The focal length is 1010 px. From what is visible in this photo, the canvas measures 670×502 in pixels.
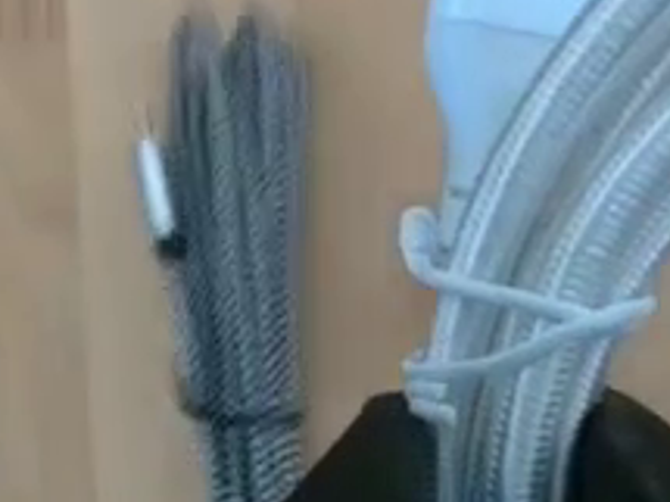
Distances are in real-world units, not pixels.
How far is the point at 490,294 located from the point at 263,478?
0.363ft

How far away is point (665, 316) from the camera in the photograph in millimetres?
185

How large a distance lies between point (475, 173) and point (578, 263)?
0.013m

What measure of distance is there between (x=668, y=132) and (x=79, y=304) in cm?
14.8

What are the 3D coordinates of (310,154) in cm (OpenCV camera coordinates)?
(-0.5, -1.9, 19.9)

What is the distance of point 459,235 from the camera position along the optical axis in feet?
0.305

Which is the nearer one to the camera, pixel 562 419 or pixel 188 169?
pixel 562 419

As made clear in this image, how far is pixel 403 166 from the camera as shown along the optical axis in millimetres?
196

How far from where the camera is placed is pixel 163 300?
205 millimetres

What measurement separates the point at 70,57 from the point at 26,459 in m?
0.083

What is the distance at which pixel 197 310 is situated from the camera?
19.4 centimetres

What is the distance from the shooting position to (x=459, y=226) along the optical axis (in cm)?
9.4

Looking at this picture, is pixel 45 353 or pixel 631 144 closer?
pixel 631 144

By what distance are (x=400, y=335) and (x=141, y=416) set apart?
55mm

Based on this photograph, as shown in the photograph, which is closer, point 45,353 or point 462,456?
point 462,456

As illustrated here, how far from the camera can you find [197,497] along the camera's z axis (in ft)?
0.667

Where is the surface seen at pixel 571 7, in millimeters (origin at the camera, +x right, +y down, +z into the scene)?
(22, -22, 92)

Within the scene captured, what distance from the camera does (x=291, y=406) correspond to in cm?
19.3

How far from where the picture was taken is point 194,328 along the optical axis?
0.195 meters

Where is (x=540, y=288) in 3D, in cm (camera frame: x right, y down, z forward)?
(1.9, 0.3, 9.0)
